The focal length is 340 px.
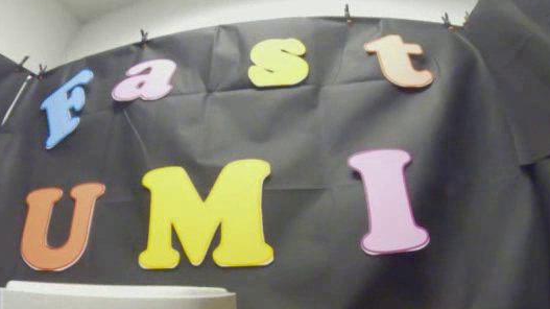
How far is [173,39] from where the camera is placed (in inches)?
48.54

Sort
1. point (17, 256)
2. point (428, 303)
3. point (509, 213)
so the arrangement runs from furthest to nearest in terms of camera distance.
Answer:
point (17, 256), point (509, 213), point (428, 303)

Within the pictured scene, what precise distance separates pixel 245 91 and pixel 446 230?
728 mm

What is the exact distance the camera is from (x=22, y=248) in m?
0.812

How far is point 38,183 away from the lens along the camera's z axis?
3.084 feet

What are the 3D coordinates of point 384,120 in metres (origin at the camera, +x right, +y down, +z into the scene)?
(0.301, -0.122, 0.906)

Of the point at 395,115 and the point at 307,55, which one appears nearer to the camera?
the point at 395,115

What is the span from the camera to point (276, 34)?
1.164 metres

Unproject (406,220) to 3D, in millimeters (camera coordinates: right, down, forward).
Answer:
(313, 164, 732)

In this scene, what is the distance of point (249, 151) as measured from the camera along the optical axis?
2.984 feet

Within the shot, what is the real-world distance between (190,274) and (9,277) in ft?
2.141

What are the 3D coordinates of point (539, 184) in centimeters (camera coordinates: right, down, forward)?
(69.8, 2.3, 69.2)

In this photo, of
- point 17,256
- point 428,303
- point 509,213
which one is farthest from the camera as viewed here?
point 17,256

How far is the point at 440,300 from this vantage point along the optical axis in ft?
2.103

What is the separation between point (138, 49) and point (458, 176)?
1252 mm

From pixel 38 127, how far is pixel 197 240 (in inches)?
34.89

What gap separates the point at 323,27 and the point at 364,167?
674 mm

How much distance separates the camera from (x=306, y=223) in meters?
0.787

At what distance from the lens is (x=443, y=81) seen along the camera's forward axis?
3.057 ft

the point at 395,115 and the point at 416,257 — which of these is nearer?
the point at 416,257

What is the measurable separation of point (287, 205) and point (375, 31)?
0.802m

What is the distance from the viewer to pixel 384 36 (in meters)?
1.086

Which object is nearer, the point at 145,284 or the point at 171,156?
the point at 145,284
